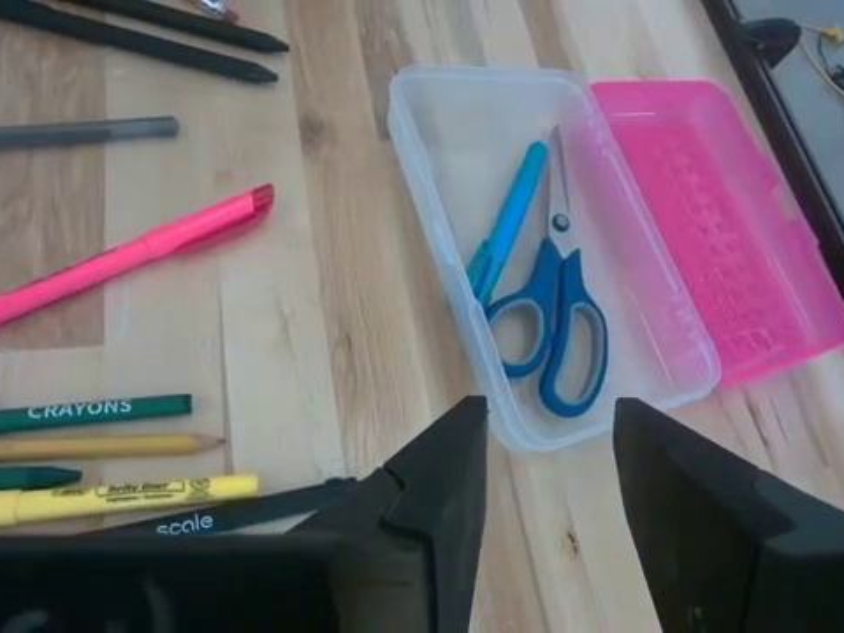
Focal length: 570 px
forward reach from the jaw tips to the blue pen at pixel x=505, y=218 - 22 centimeters
